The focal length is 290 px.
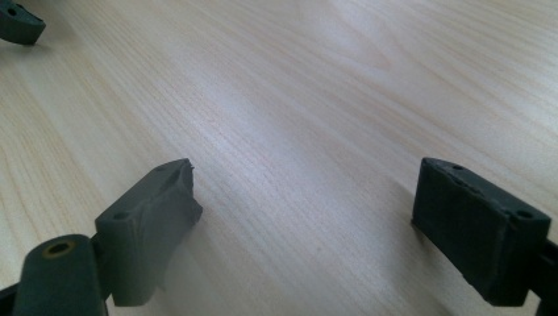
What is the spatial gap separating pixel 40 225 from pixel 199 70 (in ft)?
0.293

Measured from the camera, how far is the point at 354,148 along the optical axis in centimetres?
11.7

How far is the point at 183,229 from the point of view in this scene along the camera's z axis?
0.307ft

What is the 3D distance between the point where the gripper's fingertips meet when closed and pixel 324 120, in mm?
27

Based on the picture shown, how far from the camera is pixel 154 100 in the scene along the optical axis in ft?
0.424

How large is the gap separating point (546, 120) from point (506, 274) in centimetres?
9.9

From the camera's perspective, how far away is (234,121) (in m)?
0.123

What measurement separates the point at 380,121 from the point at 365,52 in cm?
4.3

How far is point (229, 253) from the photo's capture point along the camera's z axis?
0.318 ft

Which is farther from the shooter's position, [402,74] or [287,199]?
[402,74]

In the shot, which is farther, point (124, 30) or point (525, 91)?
point (124, 30)

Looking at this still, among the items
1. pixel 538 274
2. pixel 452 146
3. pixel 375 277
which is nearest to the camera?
pixel 538 274

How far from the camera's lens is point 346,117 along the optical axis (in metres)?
0.124

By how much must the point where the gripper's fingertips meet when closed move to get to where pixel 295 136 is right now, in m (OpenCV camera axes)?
(-0.002, -0.015, 0.007)

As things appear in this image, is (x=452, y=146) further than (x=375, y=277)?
Yes

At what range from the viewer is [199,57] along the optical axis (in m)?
0.142

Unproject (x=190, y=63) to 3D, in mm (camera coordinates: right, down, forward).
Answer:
(-43, -46, 140)

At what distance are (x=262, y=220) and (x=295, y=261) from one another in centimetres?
1.8

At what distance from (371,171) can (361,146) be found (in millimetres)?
12

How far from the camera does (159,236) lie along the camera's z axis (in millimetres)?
71

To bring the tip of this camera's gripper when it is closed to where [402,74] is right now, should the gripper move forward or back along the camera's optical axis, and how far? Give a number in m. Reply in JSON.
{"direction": "forward", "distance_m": 0.023}

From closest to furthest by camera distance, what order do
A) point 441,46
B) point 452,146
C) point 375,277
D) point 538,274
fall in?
point 538,274, point 375,277, point 452,146, point 441,46

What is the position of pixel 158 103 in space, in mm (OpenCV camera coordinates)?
(-54, -24, 128)

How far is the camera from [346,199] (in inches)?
4.18

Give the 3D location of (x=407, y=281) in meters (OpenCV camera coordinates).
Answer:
(0.042, 0.040, 0.093)

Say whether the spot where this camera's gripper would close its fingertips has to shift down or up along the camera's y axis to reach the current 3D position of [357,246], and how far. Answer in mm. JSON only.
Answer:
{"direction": "down", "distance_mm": 24}

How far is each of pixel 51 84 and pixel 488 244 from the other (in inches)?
7.00
